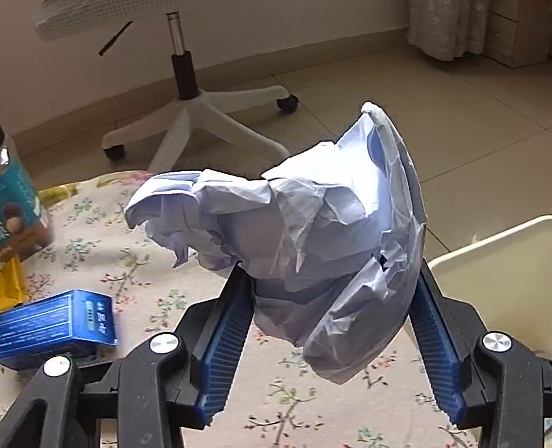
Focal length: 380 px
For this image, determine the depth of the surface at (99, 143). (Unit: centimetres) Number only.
111.9

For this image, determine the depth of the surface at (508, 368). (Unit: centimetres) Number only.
6.3

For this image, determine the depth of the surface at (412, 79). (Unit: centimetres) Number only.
118.8

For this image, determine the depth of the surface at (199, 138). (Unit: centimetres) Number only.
102.4

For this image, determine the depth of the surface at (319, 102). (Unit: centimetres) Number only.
112.6

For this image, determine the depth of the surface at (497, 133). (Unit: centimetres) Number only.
91.4

